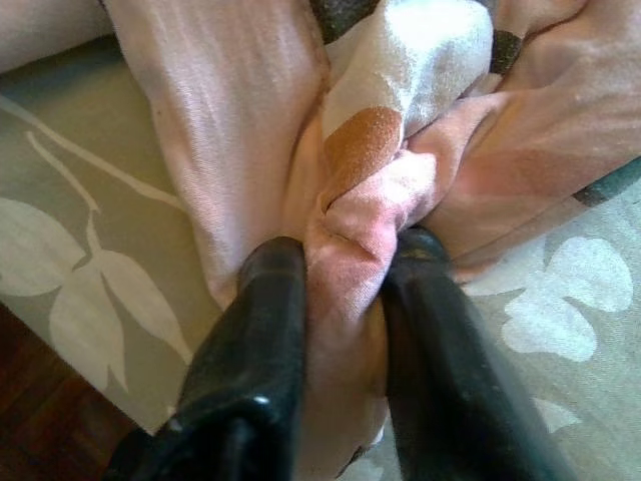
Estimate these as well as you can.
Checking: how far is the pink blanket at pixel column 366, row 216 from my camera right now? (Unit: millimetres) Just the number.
72

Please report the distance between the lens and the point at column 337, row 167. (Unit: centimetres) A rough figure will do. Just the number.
8

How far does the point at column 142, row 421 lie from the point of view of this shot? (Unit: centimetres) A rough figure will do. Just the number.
10

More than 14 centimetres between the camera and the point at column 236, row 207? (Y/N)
N

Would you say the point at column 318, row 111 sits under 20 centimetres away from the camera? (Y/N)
Y

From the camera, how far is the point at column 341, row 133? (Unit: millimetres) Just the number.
80

